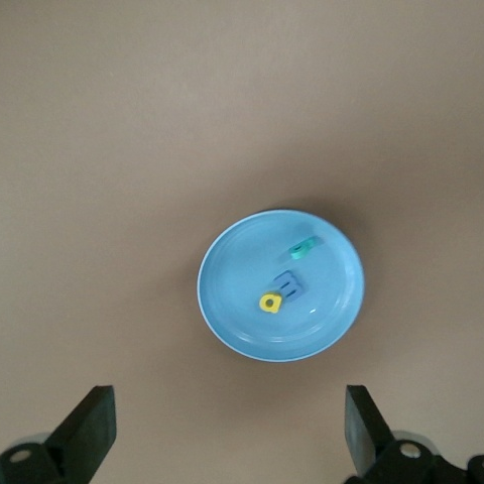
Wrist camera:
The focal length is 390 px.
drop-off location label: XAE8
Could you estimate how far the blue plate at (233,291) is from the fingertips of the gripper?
The blue plate at (233,291) is 31.9 centimeters away.
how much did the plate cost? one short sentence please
i can't tell the plate's price from a photo.
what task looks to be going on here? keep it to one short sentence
the gripper seems to be picking up or placing small plastic pieces on a dish.
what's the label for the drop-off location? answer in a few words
it's XAE8
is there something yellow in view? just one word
yes
